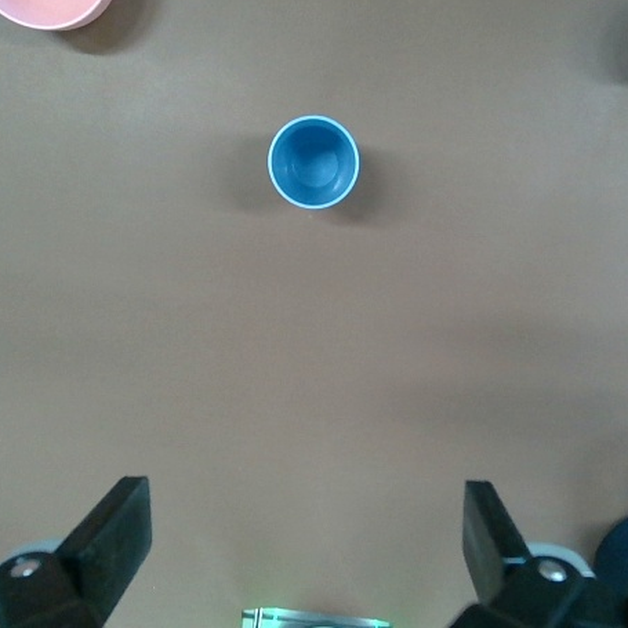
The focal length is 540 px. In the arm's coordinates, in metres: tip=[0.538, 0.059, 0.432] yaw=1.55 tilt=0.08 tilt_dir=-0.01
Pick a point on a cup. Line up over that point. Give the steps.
Cup: at (314, 152)
Spot straight below the gripper: (332, 275)
Gap right in the picture ≈ -0.018 m
Gap up in the picture ≈ 0.133 m
Picture right, in the arm's axes = (cos(yaw), sin(yaw)) = (cos(1.55), sin(1.55)) = (0.021, 1.000)
Picture up, in the arm's axes = (-sin(yaw), cos(yaw)) = (-1.000, 0.021)
Move = gap right × picture right + gap up × picture up = -0.018 × (0.021, 1.000) + 0.133 × (-1.000, 0.021) = (-0.133, -0.015) m
Goal = tip + move = (0.538, 0.059) + (-0.133, -0.015) = (0.405, 0.044) m
Length of the move = √((-0.133)² + (-0.015)²) = 0.134 m
Already lined up (within 0.02 m)? 0.134 ≥ 0.02, so no
